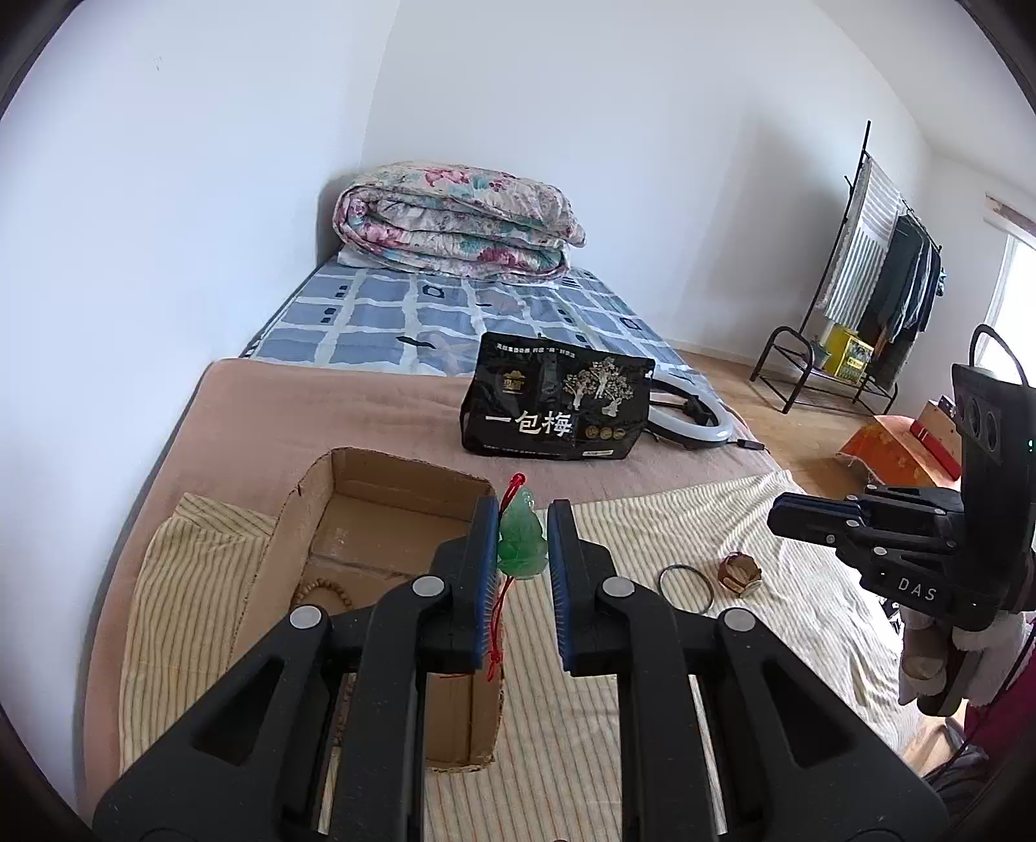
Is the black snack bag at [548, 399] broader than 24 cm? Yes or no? no
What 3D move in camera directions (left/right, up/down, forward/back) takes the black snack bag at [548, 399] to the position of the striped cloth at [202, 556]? left by 32.2 cm, down by 14.5 cm and back by 22.5 cm
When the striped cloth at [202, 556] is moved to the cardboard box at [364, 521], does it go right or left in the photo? right
